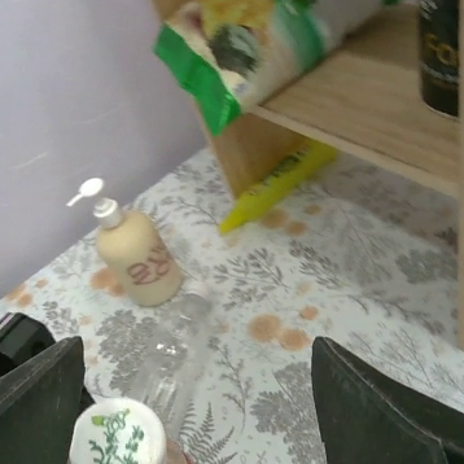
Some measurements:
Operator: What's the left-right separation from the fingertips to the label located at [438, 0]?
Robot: 161 mm to the right
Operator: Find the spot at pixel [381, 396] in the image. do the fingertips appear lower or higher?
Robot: Higher
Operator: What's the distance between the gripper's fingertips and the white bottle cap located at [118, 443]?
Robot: Approx. 38 mm
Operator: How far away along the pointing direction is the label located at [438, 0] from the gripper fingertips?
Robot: Approx. 287 mm
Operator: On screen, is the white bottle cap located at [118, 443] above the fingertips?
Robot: No
